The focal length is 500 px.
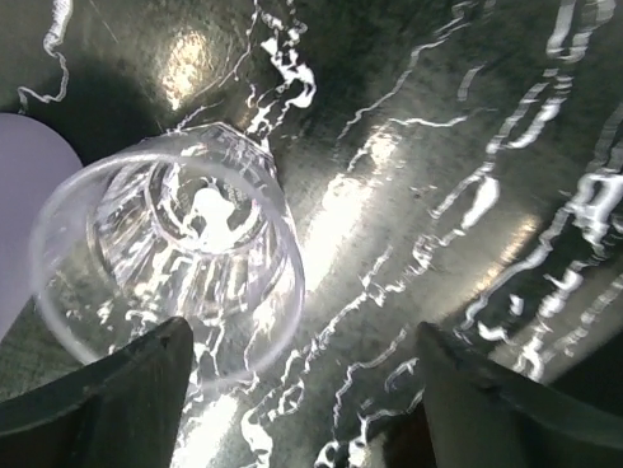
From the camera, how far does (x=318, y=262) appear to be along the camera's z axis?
24.8cm

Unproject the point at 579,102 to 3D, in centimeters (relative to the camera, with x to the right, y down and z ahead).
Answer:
(11.8, -5.8, 22.0)

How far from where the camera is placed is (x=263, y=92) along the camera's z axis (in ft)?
0.708

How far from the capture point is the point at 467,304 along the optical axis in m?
0.260

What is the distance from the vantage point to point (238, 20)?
205 millimetres

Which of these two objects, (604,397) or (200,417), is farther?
(200,417)

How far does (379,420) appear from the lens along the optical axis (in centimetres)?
29.2

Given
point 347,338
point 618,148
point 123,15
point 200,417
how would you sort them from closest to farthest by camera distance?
point 123,15
point 618,148
point 347,338
point 200,417

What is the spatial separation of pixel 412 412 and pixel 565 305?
0.346 ft

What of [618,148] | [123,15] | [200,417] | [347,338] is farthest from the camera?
[200,417]

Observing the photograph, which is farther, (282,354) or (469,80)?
(282,354)

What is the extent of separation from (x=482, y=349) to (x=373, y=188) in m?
0.114

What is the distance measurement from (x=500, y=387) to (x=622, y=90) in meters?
0.186

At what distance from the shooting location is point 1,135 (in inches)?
7.16

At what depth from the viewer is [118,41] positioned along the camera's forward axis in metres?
0.207

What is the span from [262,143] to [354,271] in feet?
0.257

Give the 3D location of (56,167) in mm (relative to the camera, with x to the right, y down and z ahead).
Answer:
(-102, -27, 199)

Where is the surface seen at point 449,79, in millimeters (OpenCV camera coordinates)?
(59, -66, 215)

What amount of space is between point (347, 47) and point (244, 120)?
53 millimetres

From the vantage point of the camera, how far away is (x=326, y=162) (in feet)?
0.749

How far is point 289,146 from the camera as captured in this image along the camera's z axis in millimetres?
225

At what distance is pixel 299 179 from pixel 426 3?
9.0 centimetres

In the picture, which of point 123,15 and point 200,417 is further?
point 200,417
